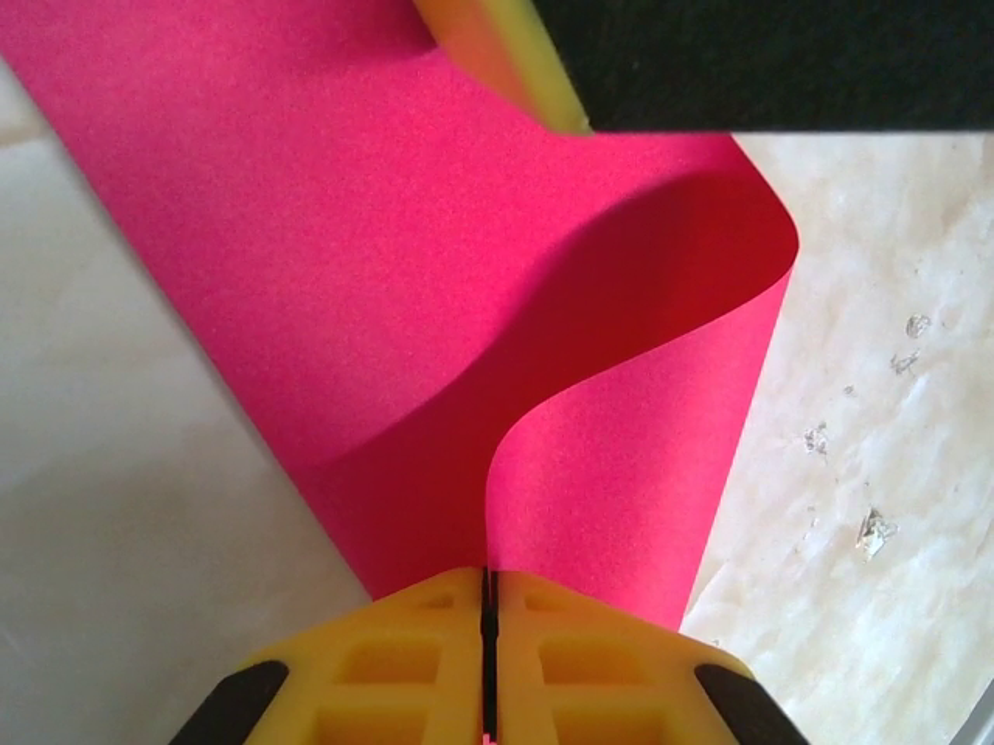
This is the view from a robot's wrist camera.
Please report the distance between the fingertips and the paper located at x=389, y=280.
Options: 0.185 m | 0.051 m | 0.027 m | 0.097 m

0.051 m

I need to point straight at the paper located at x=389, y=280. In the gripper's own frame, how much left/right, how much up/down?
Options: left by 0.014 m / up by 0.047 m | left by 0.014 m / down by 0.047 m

left by 0.014 m / up by 0.047 m

